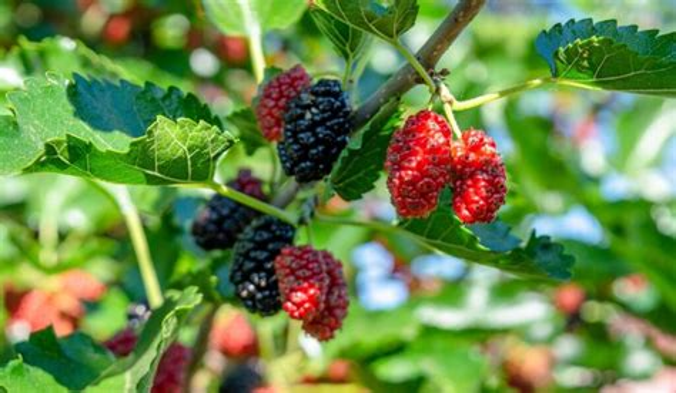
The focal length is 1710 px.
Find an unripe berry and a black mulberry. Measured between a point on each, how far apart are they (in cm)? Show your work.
Unripe berry: pixel (278, 101), depth ≈ 40.2 cm
Black mulberry: pixel (315, 131), depth ≈ 38.7 cm
Gap across the image ≈ 1.2 cm
Depth gap = 40.2 - 38.7 = 1.5 cm
Total distance = √(gap across the image² + depth gap²) = √(1.2² + 1.5²) = 1.9 cm
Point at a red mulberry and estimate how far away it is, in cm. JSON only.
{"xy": [418, 164], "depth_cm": 35.4}
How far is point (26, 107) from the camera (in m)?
0.369
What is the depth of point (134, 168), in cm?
37.1
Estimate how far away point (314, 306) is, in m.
0.385
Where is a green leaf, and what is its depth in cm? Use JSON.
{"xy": [143, 155], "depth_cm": 36.7}
